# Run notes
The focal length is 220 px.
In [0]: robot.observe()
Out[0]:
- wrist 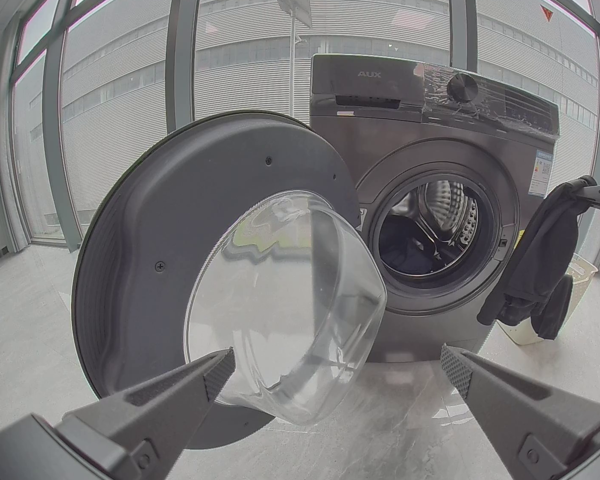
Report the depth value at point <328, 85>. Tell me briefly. The depth is 349 mm.
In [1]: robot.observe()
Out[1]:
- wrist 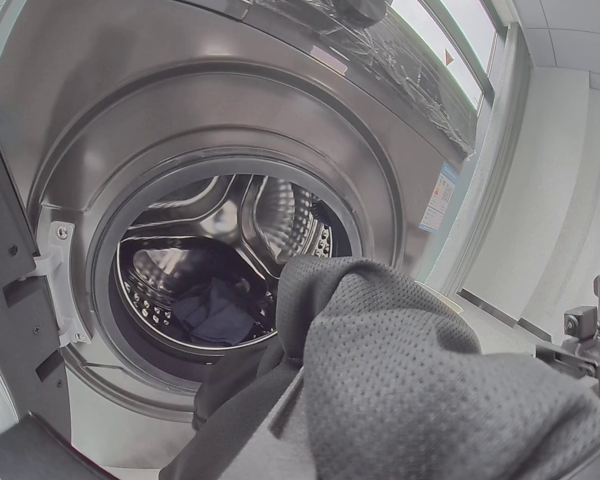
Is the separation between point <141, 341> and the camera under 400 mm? Yep.
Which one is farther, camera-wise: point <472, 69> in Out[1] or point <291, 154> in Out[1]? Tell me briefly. Point <472, 69> in Out[1] sits farther back.
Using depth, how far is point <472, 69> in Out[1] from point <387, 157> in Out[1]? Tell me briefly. That's roughly 1980 mm.
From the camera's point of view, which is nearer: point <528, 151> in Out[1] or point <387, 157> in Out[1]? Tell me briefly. It's point <387, 157> in Out[1].
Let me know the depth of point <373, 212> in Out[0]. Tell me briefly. Looks like 448 mm.
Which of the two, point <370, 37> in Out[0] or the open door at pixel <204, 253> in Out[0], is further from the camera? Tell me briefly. Point <370, 37> in Out[0].
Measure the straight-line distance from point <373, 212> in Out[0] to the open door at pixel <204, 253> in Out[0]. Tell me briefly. Roughly 364 mm.
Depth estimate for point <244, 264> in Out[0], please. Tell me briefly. Looks like 208 mm.
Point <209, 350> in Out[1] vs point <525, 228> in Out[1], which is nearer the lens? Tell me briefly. Should be point <209, 350> in Out[1].
